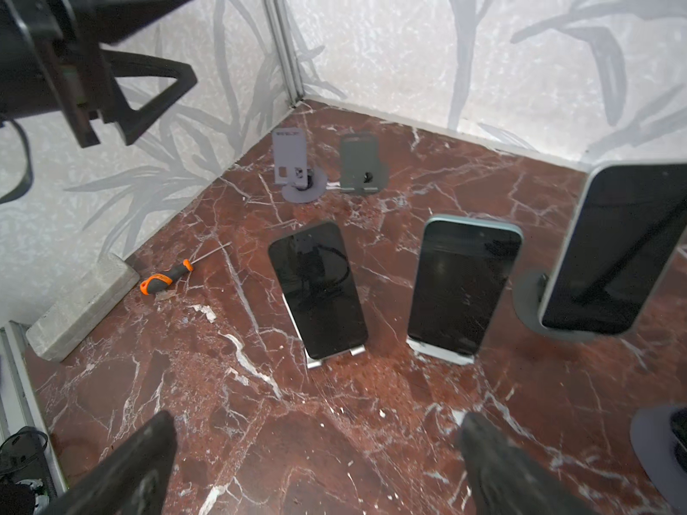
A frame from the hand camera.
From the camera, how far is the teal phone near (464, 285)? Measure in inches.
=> 10.5
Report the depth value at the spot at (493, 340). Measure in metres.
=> 0.336
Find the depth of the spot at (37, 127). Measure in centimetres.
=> 38.5
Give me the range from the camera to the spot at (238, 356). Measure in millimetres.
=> 360
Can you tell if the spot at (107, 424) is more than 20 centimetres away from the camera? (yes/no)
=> Yes.
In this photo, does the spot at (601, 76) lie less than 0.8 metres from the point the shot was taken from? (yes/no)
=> Yes.
